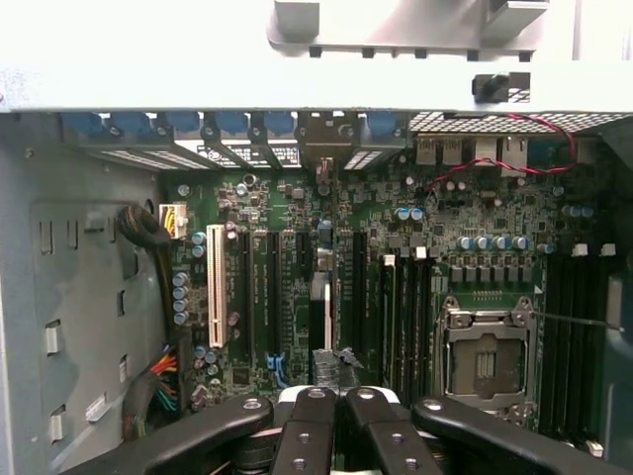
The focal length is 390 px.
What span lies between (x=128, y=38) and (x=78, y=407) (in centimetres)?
24.9

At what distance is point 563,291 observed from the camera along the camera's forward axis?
28.5cm

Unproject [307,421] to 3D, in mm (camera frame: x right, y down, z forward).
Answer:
(-2, 43, 94)

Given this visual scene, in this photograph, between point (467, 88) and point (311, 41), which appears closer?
point (467, 88)

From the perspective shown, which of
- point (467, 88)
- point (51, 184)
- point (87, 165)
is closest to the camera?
point (467, 88)

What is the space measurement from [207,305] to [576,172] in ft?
0.935

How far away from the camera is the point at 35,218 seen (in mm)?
153

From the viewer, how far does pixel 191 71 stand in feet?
0.411

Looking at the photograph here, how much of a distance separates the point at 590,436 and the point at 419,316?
6.26 inches

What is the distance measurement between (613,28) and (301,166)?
0.262 metres

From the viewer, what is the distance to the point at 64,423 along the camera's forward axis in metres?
0.171

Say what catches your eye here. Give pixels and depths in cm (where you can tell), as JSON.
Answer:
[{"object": "square metal processor socket", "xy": [485, 361], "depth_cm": 28.8}, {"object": "gpu", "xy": [318, 328]}]

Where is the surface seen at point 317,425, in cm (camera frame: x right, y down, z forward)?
(0.1, 4.3, 9.1)

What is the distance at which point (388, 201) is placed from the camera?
0.280 meters

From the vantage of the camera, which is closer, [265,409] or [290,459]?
[290,459]

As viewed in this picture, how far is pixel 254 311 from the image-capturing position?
28.4 centimetres

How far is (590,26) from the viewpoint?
29.2cm

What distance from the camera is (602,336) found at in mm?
289
